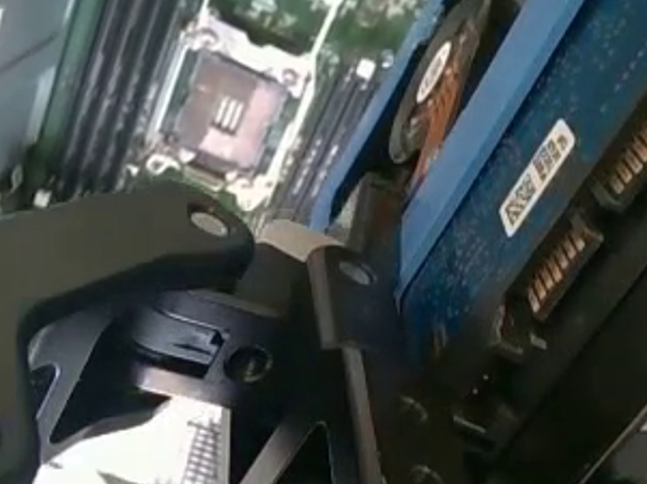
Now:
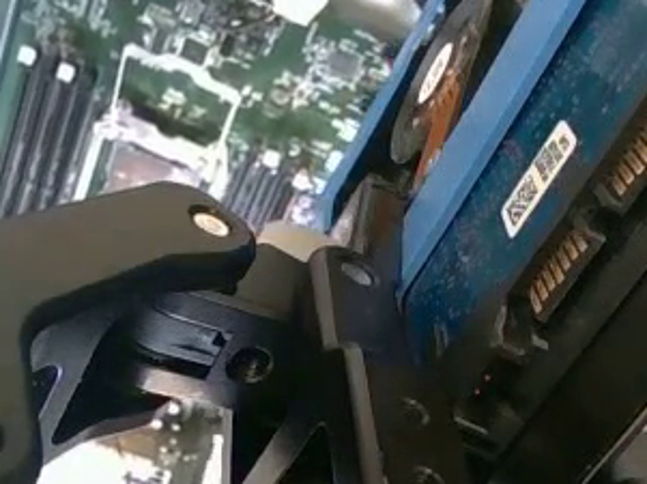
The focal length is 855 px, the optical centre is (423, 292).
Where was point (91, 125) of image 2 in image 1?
[175, 34]
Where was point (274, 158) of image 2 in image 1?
[367, 69]
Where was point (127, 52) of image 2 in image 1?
out of view
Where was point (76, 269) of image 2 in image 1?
on the gripper
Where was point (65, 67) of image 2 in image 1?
out of view
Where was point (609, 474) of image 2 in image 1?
on the gripper
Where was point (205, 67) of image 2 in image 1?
out of view
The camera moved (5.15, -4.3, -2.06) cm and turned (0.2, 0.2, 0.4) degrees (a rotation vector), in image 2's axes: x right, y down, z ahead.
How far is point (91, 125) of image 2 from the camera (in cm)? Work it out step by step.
Same point in image 1: (175, 34)
Lens distortion: small
With the camera's turn undone = (175, 34) rotated by (-0.2, -0.2, -0.4) degrees = (170, 39)
Disparity in y = 39 - 125 = -86 px
Pixels from centre = 39 - 292 = -253 px
Depth = (focal length · move down - pixels from centre · move ahead) / disparity = (855 · (-4.3) - (-253) · (-2.06)) / (-86) = (-3676.5 - 521.18) / (-86) = -4197.68 / (-86) = 48.8 cm
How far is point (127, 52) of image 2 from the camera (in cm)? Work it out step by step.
Same point in image 1: out of view, so can't triangulate
Depth ≈ 46.1 cm
